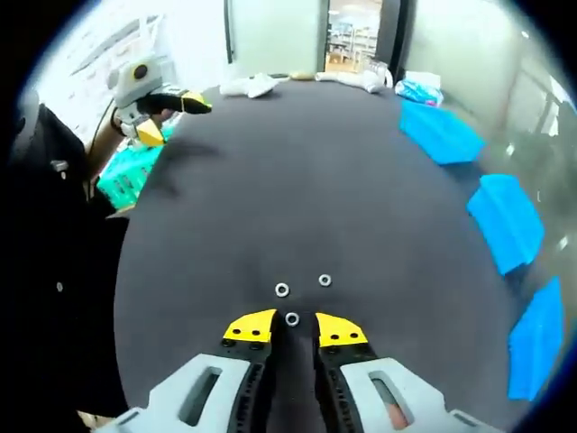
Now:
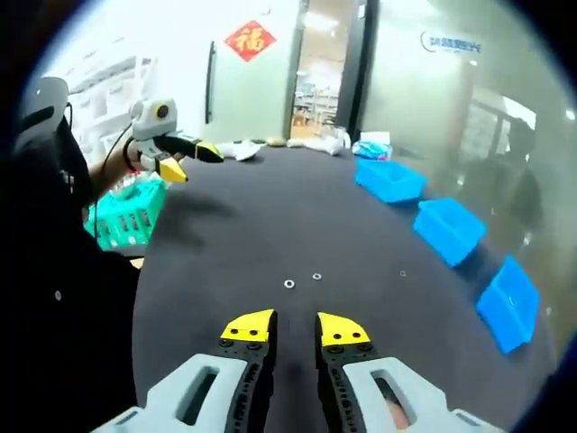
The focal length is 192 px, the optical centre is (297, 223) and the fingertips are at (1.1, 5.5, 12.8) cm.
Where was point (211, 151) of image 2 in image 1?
[198, 101]
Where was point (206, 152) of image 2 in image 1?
[193, 104]
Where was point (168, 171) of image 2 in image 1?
[146, 136]
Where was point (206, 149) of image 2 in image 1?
[192, 100]
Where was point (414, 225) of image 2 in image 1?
[469, 203]
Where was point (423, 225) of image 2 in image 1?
[480, 206]
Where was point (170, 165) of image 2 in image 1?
[147, 129]
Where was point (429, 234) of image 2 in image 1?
[485, 221]
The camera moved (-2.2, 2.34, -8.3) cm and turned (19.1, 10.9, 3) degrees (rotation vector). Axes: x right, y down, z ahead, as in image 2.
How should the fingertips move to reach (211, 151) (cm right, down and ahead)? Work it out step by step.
Match in image 1: (198, 101)
Lens distortion: too large to triangulate
Depth by eye ~ 26.3 cm
Right of the camera ~ -13.5 cm
Down from the camera ~ -11.3 cm
From the fingertips = (right, down, depth) - fingertips = (-13.5, -11.3, 26.3) - (1.1, 5.5, 12.8) = (-14.6, -16.8, 13.5) cm
Is that point where the fingertips would close? no
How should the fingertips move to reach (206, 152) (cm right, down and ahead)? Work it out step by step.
Match in image 1: (193, 104)
Lens distortion: too large to triangulate
Depth by eye ~ 26.5 cm
Right of the camera ~ -14.4 cm
Down from the camera ~ -11.2 cm
From the fingertips = (right, down, depth) - fingertips = (-14.4, -11.2, 26.5) - (1.1, 5.5, 12.8) = (-15.5, -16.7, 13.7) cm
Is that point where the fingertips would close? no
